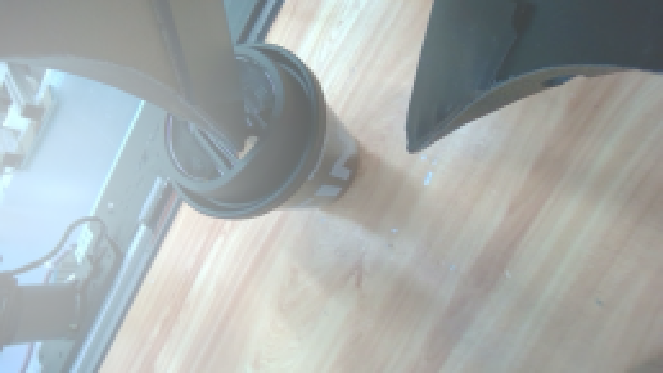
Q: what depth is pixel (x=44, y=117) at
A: 63.9 centimetres
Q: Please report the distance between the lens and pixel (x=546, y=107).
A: 17.9 centimetres
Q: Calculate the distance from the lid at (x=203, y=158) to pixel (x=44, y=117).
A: 69.3 centimetres
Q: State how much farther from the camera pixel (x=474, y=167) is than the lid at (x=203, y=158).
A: 3.6 centimetres
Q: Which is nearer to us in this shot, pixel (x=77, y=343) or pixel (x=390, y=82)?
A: pixel (x=390, y=82)
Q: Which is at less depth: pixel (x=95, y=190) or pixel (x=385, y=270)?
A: pixel (x=385, y=270)
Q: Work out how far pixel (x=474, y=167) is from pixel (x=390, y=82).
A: 8.6 centimetres
